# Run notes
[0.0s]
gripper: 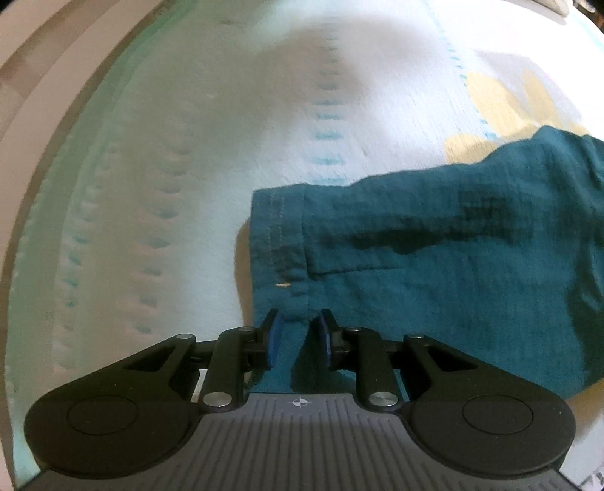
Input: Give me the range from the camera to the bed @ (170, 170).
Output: The bed @ (170, 170) is at a depth of 226 mm.
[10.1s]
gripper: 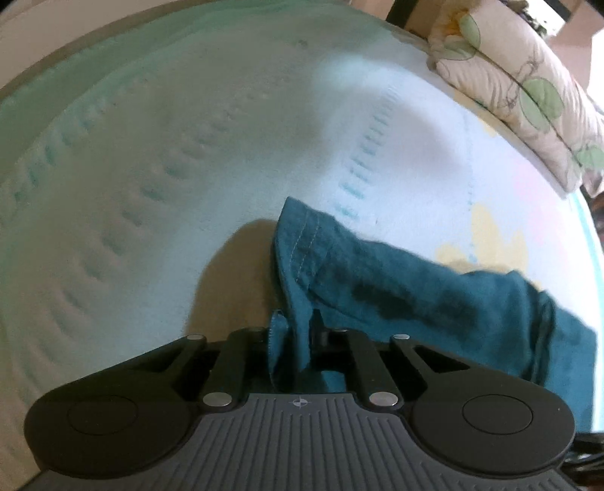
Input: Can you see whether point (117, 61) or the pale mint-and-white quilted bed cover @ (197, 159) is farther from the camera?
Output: For point (117, 61) versus the pale mint-and-white quilted bed cover @ (197, 159), the deeper object is point (117, 61).
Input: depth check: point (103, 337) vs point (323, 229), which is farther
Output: Of point (103, 337) and point (323, 229), the one sitting further away is point (323, 229).
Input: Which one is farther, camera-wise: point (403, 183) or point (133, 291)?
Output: Of the pair point (403, 183) and point (133, 291), the one farther out is point (403, 183).
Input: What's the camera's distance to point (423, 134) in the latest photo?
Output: The distance between the lens and point (423, 134) in the latest photo is 336 mm.
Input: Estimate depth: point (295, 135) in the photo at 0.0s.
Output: Seen from the camera, point (295, 135) in the photo at 0.0s lies at a depth of 212 mm.
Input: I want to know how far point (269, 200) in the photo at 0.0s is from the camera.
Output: The distance between the camera and point (269, 200) in the photo at 0.0s comes out to 158 mm.
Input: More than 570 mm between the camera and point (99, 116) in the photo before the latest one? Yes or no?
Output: No.
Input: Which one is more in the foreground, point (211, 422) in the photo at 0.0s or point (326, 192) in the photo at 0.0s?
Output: Looking at point (211, 422) in the photo at 0.0s and point (326, 192) in the photo at 0.0s, what sits nearer the lens is point (211, 422) in the photo at 0.0s.
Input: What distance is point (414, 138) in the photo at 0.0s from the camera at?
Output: As far as I can tell, point (414, 138) in the photo at 0.0s is 192 mm from the camera.
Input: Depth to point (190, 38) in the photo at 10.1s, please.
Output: The distance from the camera to point (190, 38) in the photo at 10.1s is 301 mm.
